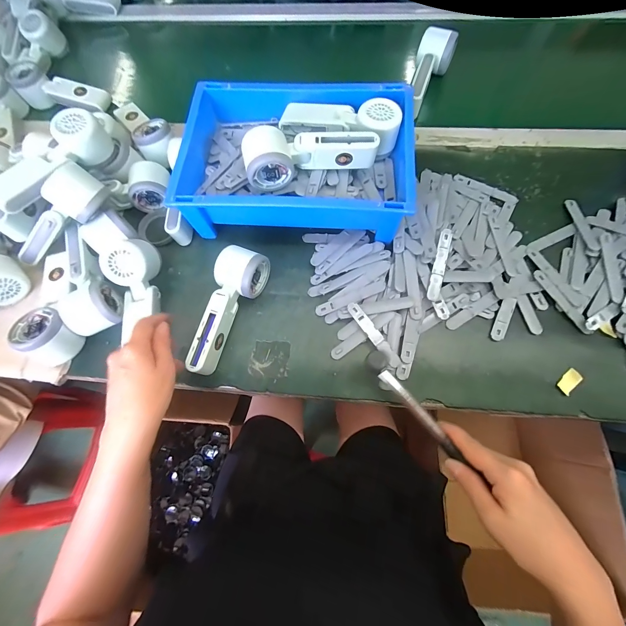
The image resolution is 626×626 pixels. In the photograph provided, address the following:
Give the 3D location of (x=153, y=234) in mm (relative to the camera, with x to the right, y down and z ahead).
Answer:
(-251, -124, 475)

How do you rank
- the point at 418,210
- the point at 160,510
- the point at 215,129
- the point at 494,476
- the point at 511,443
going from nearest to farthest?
the point at 494,476 → the point at 418,210 → the point at 215,129 → the point at 511,443 → the point at 160,510

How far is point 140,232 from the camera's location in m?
0.459

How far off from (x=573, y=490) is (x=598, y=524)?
5.9cm

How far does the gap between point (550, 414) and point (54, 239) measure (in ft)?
2.224

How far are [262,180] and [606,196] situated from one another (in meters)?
0.492

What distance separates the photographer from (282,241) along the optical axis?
45.1cm

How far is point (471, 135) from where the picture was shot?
1.607ft

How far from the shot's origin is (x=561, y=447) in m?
0.598

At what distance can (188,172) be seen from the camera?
407mm

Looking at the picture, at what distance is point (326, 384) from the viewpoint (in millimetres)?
377

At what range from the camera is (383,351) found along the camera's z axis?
374 millimetres

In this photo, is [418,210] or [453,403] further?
[418,210]

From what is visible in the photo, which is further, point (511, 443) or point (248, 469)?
point (511, 443)

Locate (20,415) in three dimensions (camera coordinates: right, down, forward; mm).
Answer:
(-575, 202, 594)

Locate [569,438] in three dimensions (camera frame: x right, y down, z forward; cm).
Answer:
(49.3, 24.2, 58.2)

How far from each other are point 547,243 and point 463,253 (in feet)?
0.434

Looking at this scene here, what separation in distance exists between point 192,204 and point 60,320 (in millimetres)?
215

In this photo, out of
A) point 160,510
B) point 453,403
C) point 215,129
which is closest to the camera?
point 453,403

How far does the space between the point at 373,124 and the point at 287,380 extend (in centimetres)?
35.1

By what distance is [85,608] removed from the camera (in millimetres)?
270

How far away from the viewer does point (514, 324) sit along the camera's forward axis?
1.239ft

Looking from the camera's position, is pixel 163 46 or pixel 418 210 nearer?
pixel 418 210
